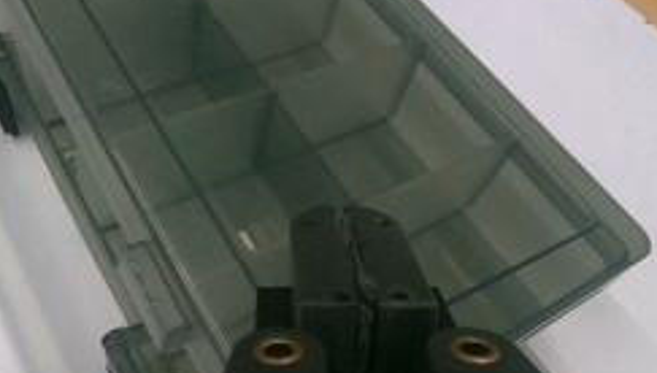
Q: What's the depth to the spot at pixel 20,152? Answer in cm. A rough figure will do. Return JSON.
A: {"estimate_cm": 20}
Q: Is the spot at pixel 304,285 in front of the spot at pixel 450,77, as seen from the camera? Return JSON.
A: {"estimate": true}
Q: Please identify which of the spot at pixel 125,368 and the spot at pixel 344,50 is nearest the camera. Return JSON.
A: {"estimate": "spot at pixel 125,368"}
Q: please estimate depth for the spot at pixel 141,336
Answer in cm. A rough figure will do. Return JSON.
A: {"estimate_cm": 12}
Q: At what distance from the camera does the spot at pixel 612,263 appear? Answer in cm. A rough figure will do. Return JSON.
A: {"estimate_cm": 17}
